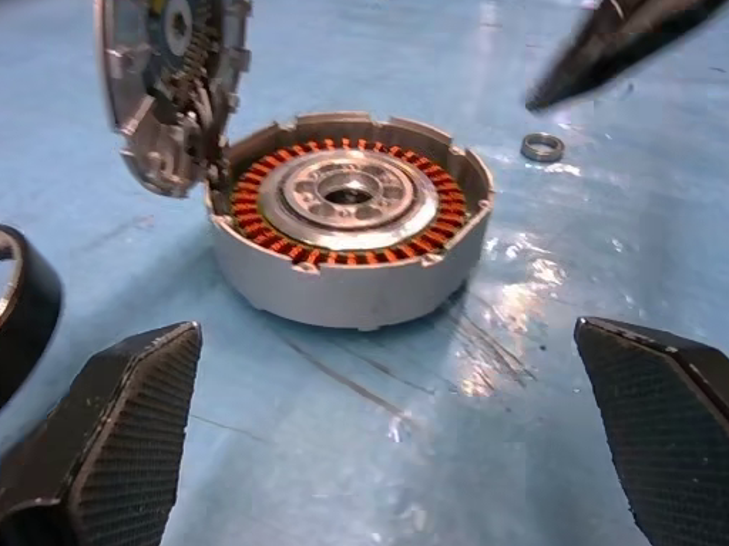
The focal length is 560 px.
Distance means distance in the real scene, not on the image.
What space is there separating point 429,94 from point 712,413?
0.909ft

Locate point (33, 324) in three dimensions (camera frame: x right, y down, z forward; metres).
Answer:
(-0.078, 0.012, 0.128)

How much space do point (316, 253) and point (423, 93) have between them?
0.193 m

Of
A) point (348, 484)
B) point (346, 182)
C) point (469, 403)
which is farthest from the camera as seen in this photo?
point (346, 182)

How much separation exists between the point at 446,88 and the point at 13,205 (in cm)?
23.1

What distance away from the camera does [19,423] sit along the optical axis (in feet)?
0.469

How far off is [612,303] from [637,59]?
87 millimetres

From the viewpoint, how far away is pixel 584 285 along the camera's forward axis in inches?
7.68

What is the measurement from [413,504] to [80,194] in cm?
18.8

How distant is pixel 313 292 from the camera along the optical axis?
0.513ft

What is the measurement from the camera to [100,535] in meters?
0.063

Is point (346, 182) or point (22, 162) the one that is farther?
point (22, 162)

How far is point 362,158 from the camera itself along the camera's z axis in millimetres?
204

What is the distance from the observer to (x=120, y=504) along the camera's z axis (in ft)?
0.225

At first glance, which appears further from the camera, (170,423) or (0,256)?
(0,256)

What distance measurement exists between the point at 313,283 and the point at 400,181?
0.191ft

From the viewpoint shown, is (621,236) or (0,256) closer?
(0,256)

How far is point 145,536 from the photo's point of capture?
0.076 m

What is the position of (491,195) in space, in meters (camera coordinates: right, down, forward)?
(0.040, -0.025, 0.180)

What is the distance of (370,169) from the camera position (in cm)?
19.9

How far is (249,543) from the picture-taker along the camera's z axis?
0.120 meters

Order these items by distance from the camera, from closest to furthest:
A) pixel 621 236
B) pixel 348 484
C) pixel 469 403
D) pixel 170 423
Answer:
1. pixel 170 423
2. pixel 348 484
3. pixel 469 403
4. pixel 621 236

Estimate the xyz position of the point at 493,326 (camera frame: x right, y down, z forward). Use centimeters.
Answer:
(4.0, 1.7, 17.6)
